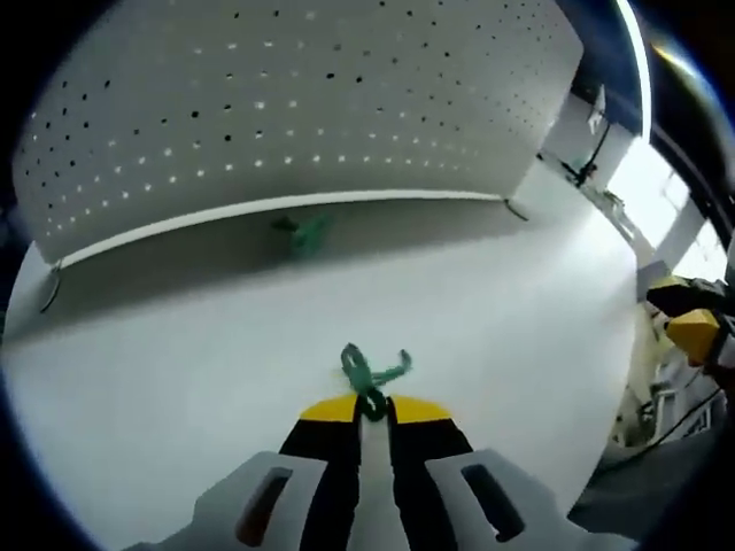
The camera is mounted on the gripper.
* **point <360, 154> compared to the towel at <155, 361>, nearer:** not in the image
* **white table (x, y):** <172, 379>
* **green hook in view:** true
